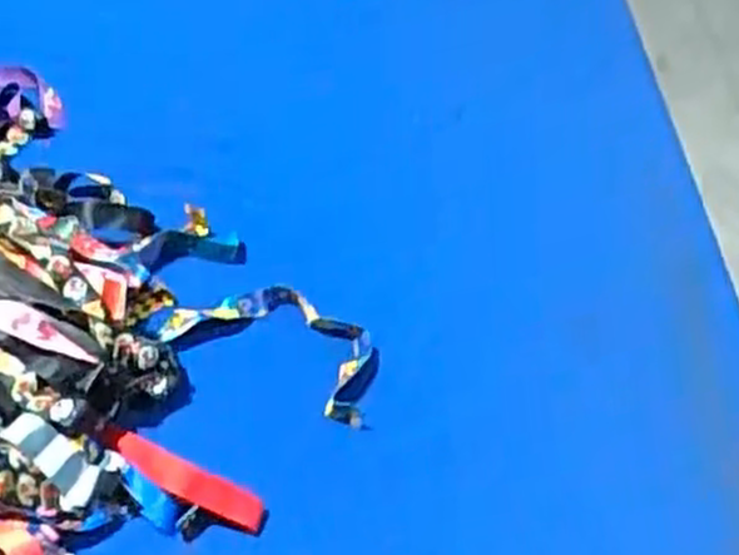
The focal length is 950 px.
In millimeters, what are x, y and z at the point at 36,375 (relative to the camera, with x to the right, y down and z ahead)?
(-207, 60, 572)

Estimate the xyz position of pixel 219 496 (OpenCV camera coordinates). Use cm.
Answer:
(-9.0, 13.2, 55.4)

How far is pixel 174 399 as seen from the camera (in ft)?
2.051

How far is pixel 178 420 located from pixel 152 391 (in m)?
0.029

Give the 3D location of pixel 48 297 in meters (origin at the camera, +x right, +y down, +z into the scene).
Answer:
(-0.209, 0.013, 0.604)

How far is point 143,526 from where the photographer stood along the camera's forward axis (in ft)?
1.839

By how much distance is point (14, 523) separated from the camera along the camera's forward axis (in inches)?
20.25

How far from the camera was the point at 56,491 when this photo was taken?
0.539m

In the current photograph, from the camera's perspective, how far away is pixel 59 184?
740mm

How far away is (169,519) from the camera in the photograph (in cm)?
56.7

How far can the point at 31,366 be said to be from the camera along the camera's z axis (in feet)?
1.876

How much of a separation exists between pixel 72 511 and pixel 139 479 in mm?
47

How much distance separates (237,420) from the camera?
0.650 meters

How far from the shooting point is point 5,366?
568 mm

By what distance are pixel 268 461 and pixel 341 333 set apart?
109mm
